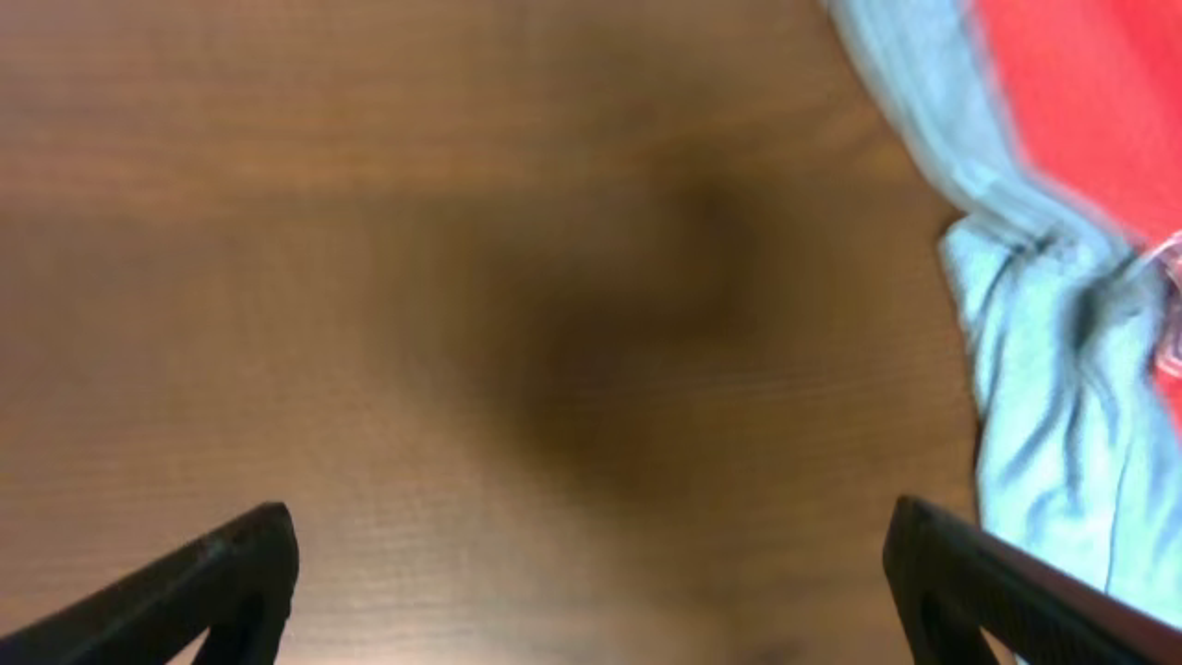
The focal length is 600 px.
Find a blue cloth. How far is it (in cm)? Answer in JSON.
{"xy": [1057, 289], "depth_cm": 23.9}
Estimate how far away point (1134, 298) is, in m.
0.232
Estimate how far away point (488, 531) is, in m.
0.207
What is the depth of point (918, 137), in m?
0.259
